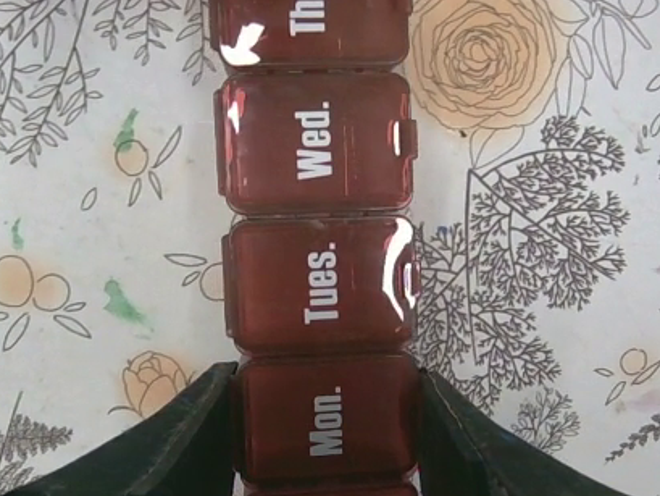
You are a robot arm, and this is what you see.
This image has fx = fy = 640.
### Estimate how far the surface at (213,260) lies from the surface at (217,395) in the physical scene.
Around 4.6 cm.

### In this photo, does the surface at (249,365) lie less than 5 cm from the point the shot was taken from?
Nope.

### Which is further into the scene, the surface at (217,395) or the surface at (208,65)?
The surface at (208,65).

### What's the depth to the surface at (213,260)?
Around 15.8 cm.

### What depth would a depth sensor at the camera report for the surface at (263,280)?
Around 12.6 cm.

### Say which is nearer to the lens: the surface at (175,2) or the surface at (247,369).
The surface at (247,369).

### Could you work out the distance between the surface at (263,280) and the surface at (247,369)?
Around 1.9 cm.

